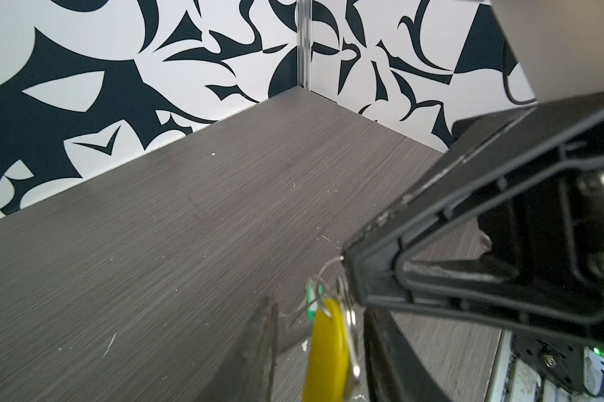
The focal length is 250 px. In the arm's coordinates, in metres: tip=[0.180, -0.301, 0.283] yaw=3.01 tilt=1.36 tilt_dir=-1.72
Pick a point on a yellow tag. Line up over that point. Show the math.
Yellow tag: at (326, 350)
Where the gripper would land: below the picture
Offset right in the picture ~ 0.002 m
Offset up in the picture ~ -0.016 m (measured in the arm's xy plane; from this camera angle, the point appears above the landing spot)
Picture right, in the arm's axes = (cos(yaw), sin(yaw)) = (cos(3.01), sin(3.01)) = (-0.991, 0.131)
Picture up, in the arm's axes = (-sin(yaw), cos(yaw)) = (-0.131, -0.991)
Move = offset right * picture right + offset up * picture up = 0.002 * (-0.991, 0.131) + (-0.016) * (-0.131, -0.991) = (0.000, 0.016) m
Target = tip + move = (0.180, -0.301) + (0.000, 0.016) = (0.180, -0.285) m
Distance to move = sqrt(0.000**2 + 0.016**2) = 0.016 m
Lined up already (within 0.02 m)? 0.016 < 0.02, so yes
